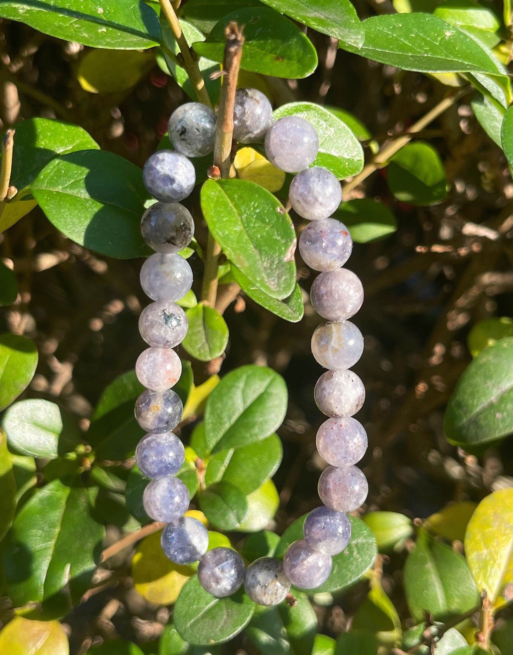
The translucent bead at (292,144) sits 129 mm from the camera.
The green leaf at (265,44) measures 9 mm across.
Measured along its longest side, the green leaf at (265,44) is about 16 mm.
The estimated depth of the green leaf at (265,44) from the camera is 126 mm.
distance from the round gemstone bead at (326,244) to the green leaf at (265,44) is roughly 31 mm
